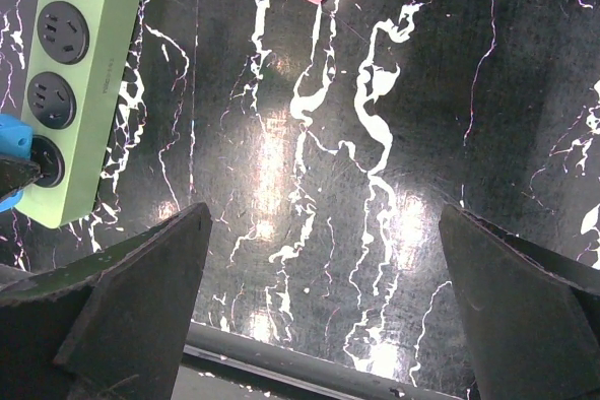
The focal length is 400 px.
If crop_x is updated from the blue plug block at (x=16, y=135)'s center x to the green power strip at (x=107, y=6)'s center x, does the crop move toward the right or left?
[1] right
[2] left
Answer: 1
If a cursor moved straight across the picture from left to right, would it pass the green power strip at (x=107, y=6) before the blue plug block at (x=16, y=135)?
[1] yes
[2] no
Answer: 2
